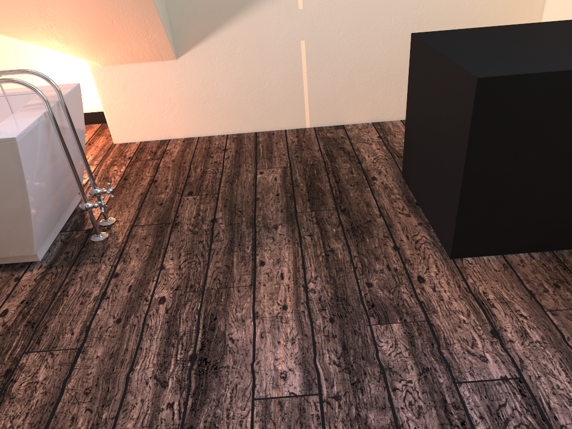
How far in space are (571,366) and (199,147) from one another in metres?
2.63

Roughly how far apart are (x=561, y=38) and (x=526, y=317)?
1.18 metres

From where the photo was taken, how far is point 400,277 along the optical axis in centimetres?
204

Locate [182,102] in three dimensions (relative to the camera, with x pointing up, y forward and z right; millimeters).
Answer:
(932, 3500, -733)

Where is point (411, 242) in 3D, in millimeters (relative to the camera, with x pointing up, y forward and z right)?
(-36, 2254, 574)

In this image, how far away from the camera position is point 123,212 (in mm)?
2707

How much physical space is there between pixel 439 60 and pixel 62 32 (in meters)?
2.29

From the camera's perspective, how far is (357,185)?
2783 mm

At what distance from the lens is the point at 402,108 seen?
11.8 ft

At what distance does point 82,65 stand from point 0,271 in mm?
2162

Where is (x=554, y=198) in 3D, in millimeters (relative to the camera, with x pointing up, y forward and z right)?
(143, 1953, 1061)

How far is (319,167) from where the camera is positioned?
9.92 feet

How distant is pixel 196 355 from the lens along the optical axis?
5.76 feet

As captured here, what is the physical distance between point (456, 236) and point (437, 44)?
829 mm

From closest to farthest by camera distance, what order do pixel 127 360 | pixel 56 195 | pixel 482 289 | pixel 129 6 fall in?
pixel 127 360 → pixel 482 289 → pixel 56 195 → pixel 129 6

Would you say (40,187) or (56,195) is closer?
(40,187)

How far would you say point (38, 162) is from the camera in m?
2.07

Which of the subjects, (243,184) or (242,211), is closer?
(242,211)

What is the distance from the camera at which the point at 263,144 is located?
343cm

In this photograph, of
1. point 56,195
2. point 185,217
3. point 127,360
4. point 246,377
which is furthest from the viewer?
point 185,217

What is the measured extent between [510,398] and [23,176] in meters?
1.92

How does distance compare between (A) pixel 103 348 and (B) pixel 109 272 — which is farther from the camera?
(B) pixel 109 272

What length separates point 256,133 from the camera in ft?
11.9
